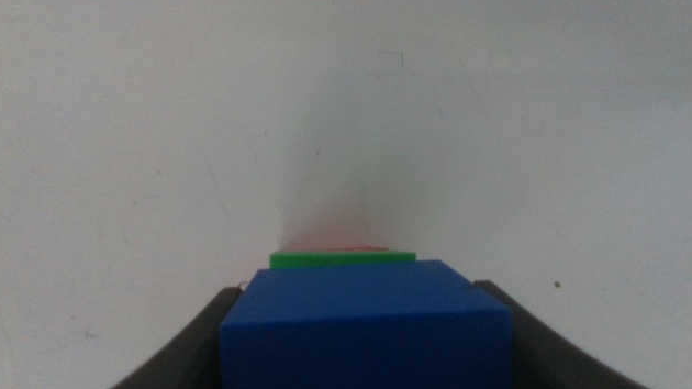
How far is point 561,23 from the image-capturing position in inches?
11.39

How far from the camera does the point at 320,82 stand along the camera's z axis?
269mm

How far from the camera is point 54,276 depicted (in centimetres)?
24.6

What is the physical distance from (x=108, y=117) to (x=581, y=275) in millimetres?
267

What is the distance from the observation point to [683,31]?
0.299 m

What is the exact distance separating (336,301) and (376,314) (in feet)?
0.055

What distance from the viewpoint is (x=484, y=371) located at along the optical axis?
0.102m

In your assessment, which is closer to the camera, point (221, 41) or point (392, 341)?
point (392, 341)

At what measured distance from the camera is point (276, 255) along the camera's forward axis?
0.813ft

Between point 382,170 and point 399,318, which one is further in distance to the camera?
point 382,170

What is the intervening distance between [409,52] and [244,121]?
99mm

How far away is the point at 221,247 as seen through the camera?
25.6 cm

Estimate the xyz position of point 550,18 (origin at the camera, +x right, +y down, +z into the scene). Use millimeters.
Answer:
(118, -102, 289)

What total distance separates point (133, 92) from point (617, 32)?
27.4 cm

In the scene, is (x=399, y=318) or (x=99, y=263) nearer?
(x=399, y=318)

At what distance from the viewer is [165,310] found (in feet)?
0.822

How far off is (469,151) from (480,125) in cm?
1.6

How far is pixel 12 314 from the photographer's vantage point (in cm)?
24.2

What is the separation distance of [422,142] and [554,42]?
9.8 centimetres

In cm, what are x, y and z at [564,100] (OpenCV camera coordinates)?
(12.4, -5.4, 28.6)

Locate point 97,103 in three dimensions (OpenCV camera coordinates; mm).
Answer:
(-127, -46, 254)
